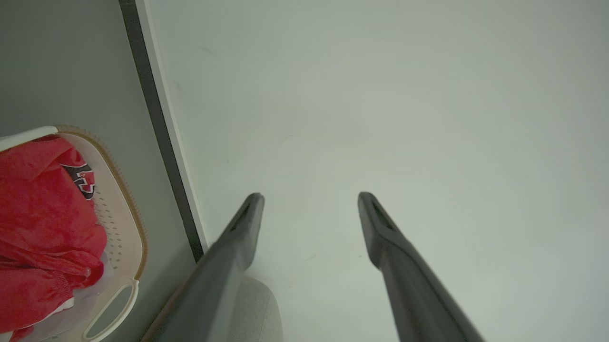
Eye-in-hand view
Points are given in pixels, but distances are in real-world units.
Next, the distance between point (431, 84) and point (113, 185).
Approximately 657 millimeters.
How long would a straight line from point (254, 283) to point (306, 67) be?
Approximately 623 millimeters.
I'm trying to figure out if point (313, 222) or point (295, 53) is closer to the camera. Which?
Point (295, 53).
